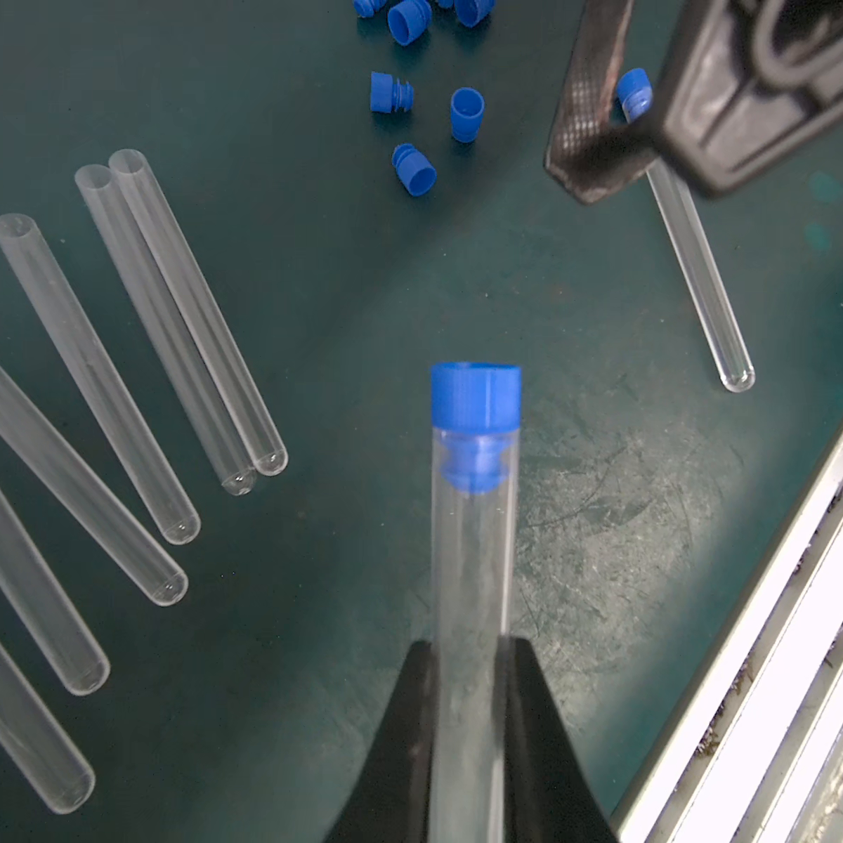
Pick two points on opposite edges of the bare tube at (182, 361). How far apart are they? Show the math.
Physical size ~ 15.8 cm
Edges: (87, 166), (246, 491)
Apparent size = sqrt((246 - 87)**2 + (491 - 166)**2) = 362 px
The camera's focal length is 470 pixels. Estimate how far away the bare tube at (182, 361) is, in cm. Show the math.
Depth = focal length * physical size / apparent size = 470 * 15.8 / 362 = 20.5 cm
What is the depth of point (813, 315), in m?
0.238
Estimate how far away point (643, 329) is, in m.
0.227
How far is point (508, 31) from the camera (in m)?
0.249
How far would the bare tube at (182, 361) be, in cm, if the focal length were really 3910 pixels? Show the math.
Depth = focal length * physical size / apparent size = 3910 * 15.8 / 362 = 170.7 cm
